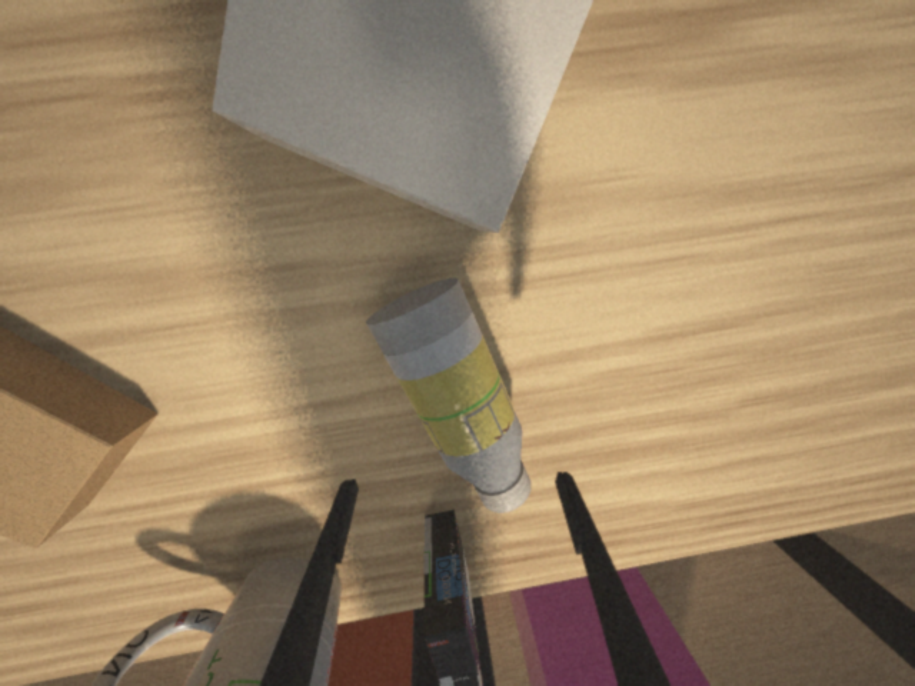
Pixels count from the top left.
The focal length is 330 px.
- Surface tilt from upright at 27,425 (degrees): 90°
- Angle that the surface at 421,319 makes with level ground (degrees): 7°
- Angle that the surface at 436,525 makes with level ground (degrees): 90°
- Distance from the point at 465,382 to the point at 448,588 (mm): 115 mm
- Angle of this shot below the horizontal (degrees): 70°
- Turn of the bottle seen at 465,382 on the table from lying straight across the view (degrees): 67°
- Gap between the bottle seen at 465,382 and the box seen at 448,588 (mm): 32 mm
